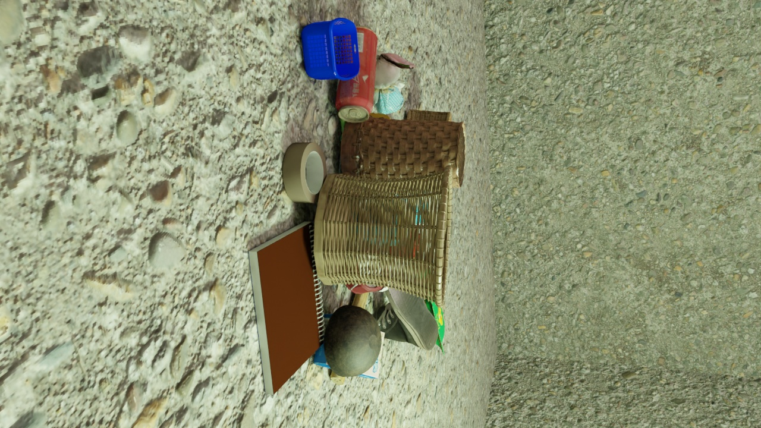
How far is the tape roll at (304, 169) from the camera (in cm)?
84.0
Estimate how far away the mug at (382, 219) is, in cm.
105.9
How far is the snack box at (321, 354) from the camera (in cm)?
97.6
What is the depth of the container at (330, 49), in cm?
88.6
